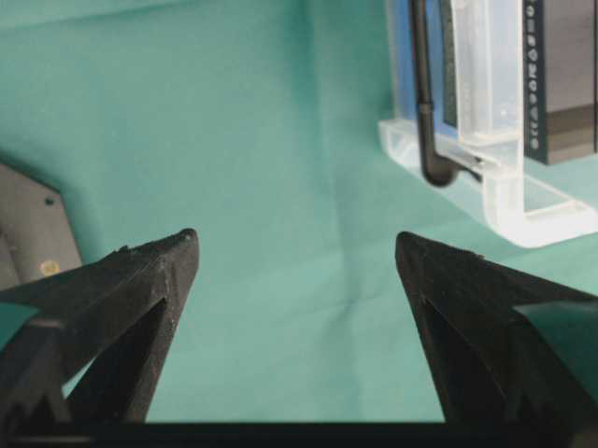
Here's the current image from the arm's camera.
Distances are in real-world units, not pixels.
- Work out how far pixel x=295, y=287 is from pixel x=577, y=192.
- 21 cm
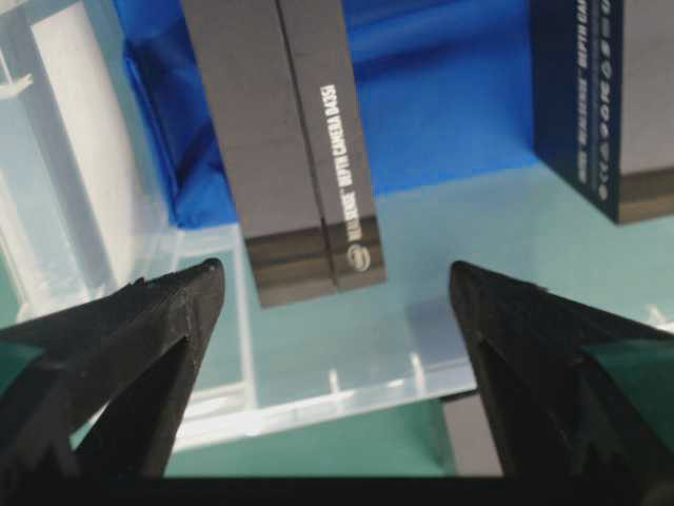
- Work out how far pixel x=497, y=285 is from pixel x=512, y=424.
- 3 cm
